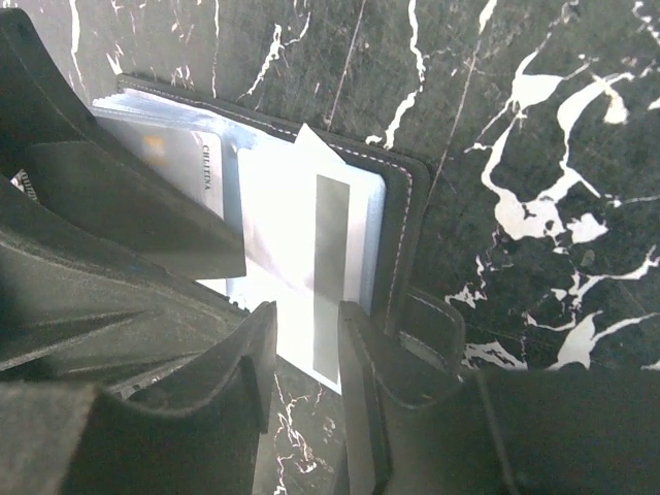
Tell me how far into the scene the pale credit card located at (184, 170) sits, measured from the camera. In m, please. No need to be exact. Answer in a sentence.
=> From the viewpoint of this photo, the pale credit card located at (184, 170) is 0.17 metres away.
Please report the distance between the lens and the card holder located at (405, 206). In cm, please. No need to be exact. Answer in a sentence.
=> The distance from the camera to the card holder located at (405, 206) is 13 centimetres.
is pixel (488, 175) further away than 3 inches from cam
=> Yes
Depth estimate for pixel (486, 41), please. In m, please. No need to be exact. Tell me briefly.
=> The range from the camera to pixel (486, 41) is 0.10 metres.
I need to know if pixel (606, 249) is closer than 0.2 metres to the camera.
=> Yes
